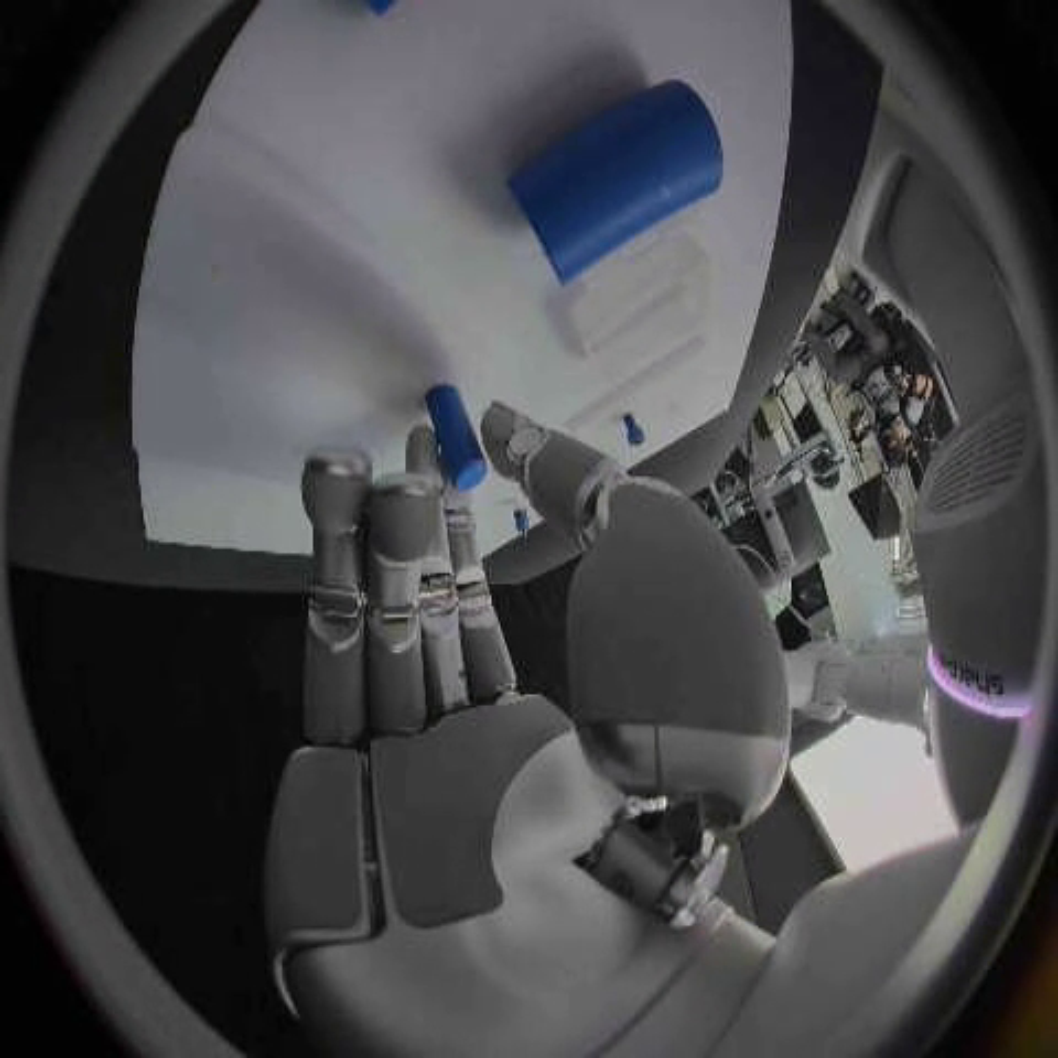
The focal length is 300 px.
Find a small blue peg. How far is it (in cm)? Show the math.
Location: (457, 437)
Opposite edges: (434, 389), (472, 490)
Size in pixels = √((472 - 434)² + (490 - 389)²) = 108 px
True size ≈ 4.2 cm
Distance = focal length × true size / size in pixels = 300 × 4.2 / 108 = 11.7 cm
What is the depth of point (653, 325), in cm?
14.8
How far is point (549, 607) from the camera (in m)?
1.777
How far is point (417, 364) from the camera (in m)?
0.117
